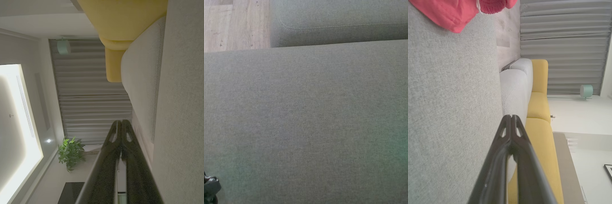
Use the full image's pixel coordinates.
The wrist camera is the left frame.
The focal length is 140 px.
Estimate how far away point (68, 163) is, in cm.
337.4
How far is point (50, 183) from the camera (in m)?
3.00
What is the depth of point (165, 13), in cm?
55.4
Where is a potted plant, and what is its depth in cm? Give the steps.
Position in the image: (70, 153)
Endpoints: (59, 161), (81, 144)
Size in pixels = √((81 − 59)² + (161 − 144)²) = 28 px
Actual size ≈ 71.6 cm
Depth = focal length × actual size ÷ size in pixels = 140 × 71.6 ÷ 28 = 358.0 cm
